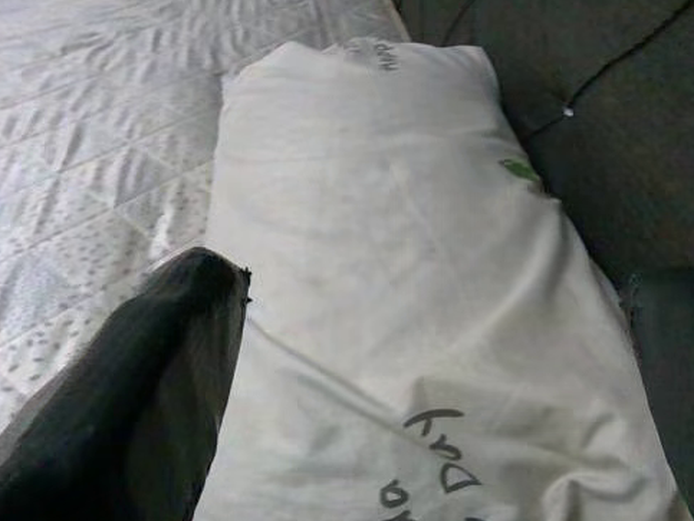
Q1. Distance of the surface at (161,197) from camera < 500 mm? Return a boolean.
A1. False

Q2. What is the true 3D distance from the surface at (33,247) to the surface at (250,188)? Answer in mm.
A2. It comes to 276 mm.

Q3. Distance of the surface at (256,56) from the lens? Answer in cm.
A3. The depth is 95.7 cm.

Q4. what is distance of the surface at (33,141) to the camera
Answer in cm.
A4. Roughly 76.2 cm.

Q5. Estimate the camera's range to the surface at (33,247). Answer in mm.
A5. Close to 624 mm.

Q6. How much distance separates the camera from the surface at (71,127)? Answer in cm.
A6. Roughly 79.0 cm from the viewpoint.

